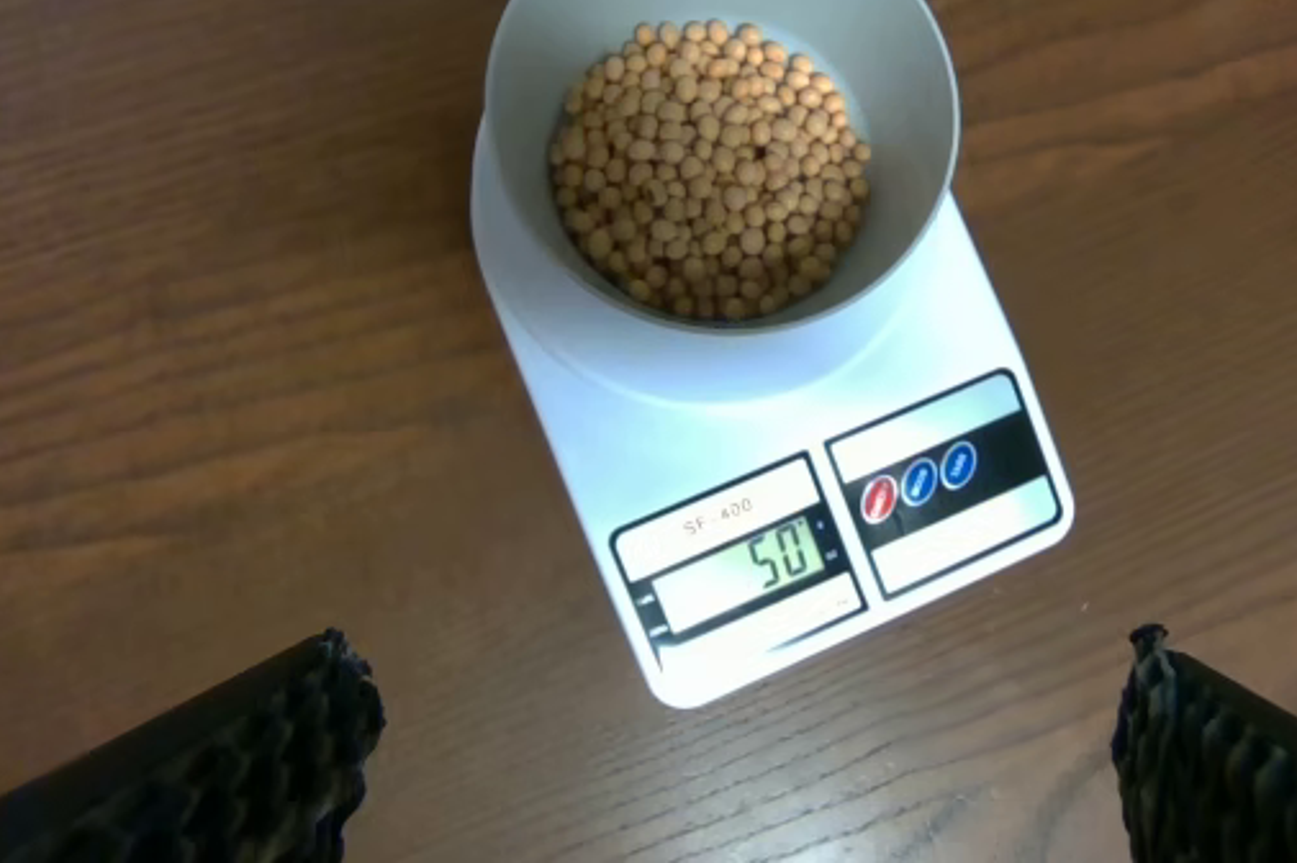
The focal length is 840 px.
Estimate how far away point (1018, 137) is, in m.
0.308
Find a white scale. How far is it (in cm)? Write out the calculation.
Location: (812, 473)
Endpoints: (548, 435), (980, 264)
Apparent span = √((980 - 548)² + (435 - 264)²) = 465 px
Physical span ≈ 15.0 cm
Depth = focal length × physical span / apparent span = 840 × 15.0 / 465 = 27.1 cm
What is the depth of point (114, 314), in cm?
26.7
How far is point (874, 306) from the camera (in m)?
0.257
